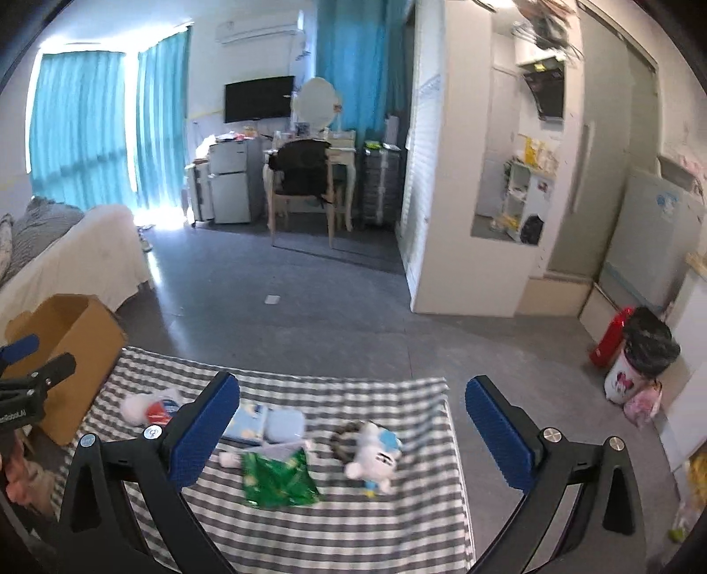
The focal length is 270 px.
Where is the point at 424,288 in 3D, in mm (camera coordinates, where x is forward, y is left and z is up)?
(1294, -349, 38)

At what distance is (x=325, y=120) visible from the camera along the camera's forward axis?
2085mm

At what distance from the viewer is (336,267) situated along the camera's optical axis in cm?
173.0

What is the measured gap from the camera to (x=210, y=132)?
7.245 feet

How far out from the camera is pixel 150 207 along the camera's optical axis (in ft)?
8.845

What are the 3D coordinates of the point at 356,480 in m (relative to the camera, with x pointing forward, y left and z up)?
(0.257, -0.004, -0.208)

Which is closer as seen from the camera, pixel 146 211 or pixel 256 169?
pixel 256 169

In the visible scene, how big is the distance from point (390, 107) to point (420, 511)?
8.754ft

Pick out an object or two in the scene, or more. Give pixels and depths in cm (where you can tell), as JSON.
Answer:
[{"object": "black bin", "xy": [647, 349]}, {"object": "plush toy", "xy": [372, 455], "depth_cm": 24.2}, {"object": "red extinguisher", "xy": [610, 337]}, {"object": "blue pack", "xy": [260, 424], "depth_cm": 29.4}, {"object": "green packet", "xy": [278, 479], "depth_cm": 23.4}, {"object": "box", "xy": [70, 349]}]

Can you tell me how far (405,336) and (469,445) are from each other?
1.917 ft

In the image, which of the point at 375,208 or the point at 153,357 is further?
the point at 375,208

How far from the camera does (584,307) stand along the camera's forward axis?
4.313 ft

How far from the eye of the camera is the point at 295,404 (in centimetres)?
34.4

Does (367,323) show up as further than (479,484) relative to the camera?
Yes

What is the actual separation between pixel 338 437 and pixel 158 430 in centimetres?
27.6

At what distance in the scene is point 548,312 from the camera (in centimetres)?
137.3

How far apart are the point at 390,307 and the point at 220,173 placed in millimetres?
1964

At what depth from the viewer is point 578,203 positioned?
996 millimetres
